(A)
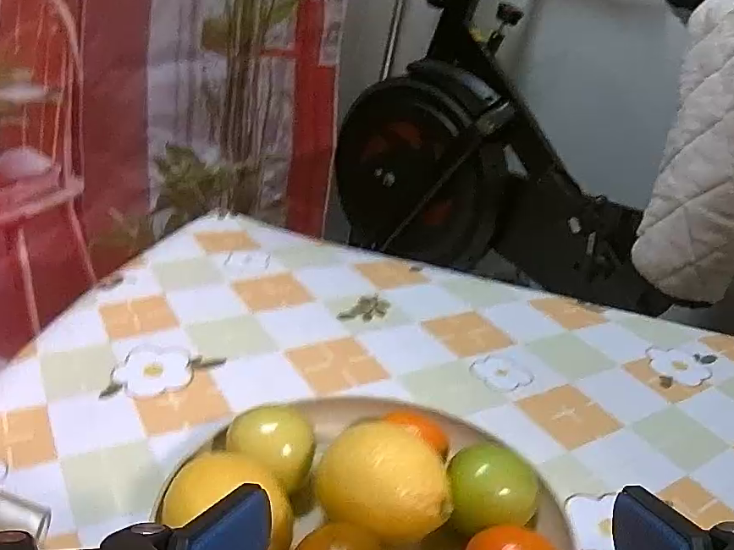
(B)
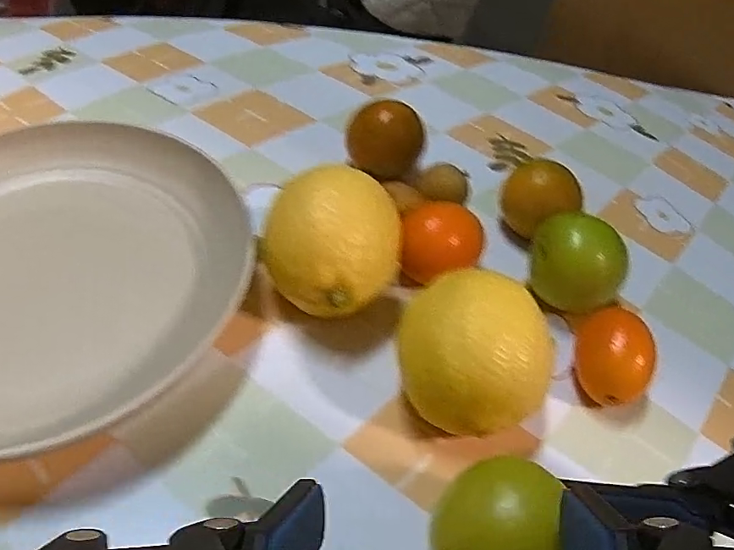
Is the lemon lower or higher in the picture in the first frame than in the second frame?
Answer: lower
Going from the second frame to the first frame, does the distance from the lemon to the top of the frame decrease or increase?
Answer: increase
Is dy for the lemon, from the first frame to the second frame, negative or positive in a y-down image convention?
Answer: negative
